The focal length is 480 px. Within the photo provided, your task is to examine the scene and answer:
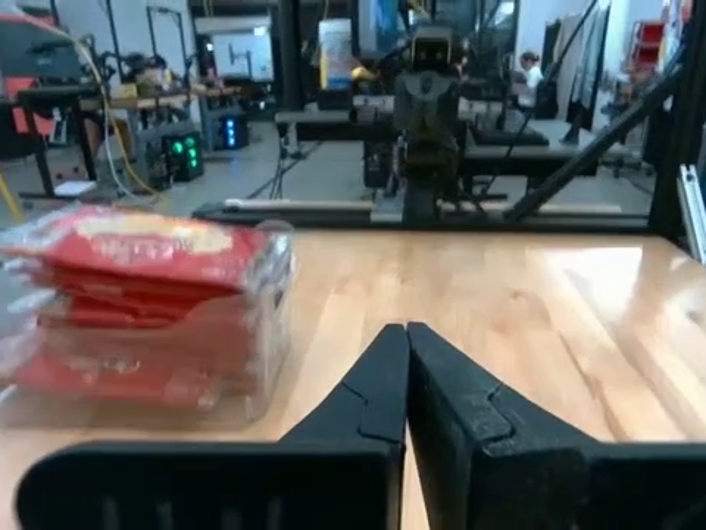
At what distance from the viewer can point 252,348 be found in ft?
1.096

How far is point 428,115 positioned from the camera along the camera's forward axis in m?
0.545

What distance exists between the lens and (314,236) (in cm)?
73.7

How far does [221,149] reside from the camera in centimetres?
534.6

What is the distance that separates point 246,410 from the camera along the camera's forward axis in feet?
1.168

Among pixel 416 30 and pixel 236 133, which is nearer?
pixel 416 30

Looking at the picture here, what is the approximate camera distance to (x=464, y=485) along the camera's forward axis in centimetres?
6.4

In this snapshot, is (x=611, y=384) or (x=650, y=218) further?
(x=650, y=218)

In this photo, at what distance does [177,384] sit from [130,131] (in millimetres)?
4442

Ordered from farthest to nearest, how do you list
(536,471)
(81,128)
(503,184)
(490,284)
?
(81,128) → (503,184) → (490,284) → (536,471)

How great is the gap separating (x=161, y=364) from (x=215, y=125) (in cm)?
529.7

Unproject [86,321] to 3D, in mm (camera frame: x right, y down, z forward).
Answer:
(-183, 39, 330)

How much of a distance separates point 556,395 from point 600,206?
1.796 ft

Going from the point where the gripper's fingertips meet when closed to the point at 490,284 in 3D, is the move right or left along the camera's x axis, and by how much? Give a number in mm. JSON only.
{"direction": "right", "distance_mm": 150}

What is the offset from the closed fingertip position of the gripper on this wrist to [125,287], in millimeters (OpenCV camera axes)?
(-163, -5, 208)

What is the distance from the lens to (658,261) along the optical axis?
61.6 cm

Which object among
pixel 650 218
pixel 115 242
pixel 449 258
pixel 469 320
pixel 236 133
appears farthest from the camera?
pixel 236 133

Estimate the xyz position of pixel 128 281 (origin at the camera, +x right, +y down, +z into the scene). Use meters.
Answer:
(-0.147, 0.011, 0.314)

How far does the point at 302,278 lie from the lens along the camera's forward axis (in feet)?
1.929

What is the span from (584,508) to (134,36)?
5380 millimetres

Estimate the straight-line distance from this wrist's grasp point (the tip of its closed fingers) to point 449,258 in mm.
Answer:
543

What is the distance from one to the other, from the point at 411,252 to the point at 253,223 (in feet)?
0.881

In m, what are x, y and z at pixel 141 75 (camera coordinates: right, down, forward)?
(-1.898, -1.701, 4.324)

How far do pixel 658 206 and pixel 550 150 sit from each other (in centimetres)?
36.1

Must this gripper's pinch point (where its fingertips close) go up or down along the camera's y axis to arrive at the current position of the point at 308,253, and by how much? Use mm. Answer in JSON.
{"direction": "up", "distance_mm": 35}

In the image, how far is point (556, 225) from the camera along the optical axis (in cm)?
71.7

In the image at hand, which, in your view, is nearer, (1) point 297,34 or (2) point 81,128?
(1) point 297,34
